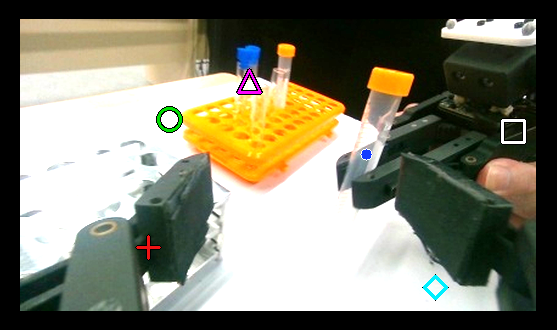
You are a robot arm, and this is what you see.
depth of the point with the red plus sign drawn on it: 70 mm
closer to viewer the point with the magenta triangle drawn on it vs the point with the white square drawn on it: the point with the white square drawn on it
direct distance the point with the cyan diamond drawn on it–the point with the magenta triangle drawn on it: 277 mm
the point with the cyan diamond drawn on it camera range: 238 mm
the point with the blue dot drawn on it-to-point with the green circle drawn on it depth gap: 236 mm
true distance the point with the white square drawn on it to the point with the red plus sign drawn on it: 195 mm
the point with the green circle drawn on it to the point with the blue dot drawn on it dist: 322 mm
